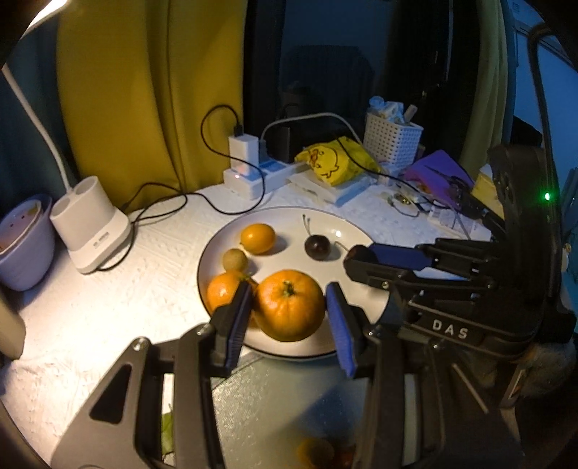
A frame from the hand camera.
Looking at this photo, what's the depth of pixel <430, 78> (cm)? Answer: 61.2 cm.
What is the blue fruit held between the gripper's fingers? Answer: The fruit is orange, not blue.
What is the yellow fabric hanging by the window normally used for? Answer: It is a curtain, used to cover a window and block light.
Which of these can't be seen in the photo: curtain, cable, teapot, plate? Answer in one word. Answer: Teapot
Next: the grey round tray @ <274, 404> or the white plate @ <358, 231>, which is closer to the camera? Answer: The grey round tray.
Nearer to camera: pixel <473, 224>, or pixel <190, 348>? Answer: Pixel <190, 348>.
